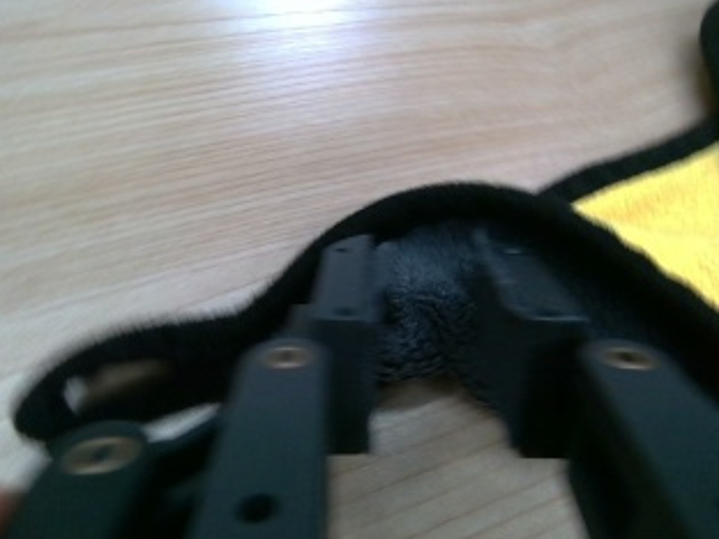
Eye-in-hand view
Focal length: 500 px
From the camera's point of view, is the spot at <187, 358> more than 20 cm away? No
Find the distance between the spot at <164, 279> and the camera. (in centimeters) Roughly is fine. Roughly 12 cm.
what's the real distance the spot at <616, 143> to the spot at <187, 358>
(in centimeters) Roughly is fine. I get 13 cm.
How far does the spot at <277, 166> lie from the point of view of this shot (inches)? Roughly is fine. That's 5 in.
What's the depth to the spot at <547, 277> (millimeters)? Around 85 mm.
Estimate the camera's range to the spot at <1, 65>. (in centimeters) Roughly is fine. Close to 15 cm.
